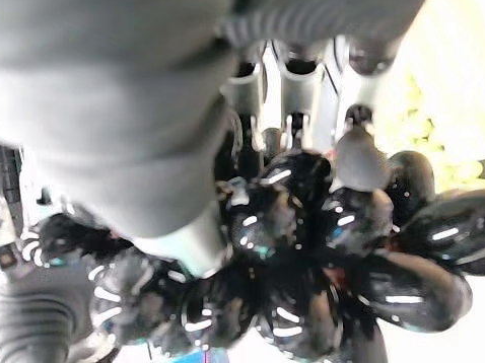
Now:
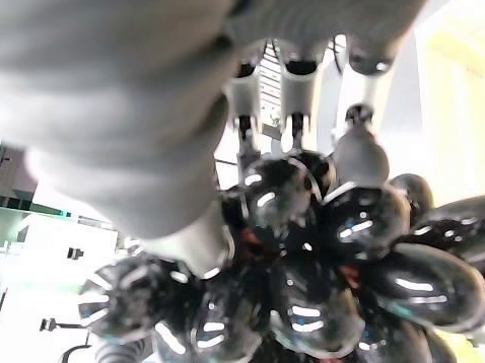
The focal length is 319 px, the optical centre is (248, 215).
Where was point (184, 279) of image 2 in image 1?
moved
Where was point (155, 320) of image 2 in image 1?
moved
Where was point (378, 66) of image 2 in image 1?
on the gripper
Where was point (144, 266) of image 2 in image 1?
on the gripper
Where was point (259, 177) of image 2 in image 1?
moved
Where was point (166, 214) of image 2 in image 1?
on the gripper
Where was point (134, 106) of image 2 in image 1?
on the gripper
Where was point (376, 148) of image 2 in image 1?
on the gripper
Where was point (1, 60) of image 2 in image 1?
on the gripper
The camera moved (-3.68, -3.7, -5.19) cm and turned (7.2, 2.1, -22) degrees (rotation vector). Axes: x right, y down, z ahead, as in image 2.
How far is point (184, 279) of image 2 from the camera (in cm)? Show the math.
Match in image 1: it moved, so can't triangulate
Depth ≈ 10.2 cm
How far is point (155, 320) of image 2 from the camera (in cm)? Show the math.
Match in image 1: it moved, so can't triangulate
Depth ≈ 9.8 cm
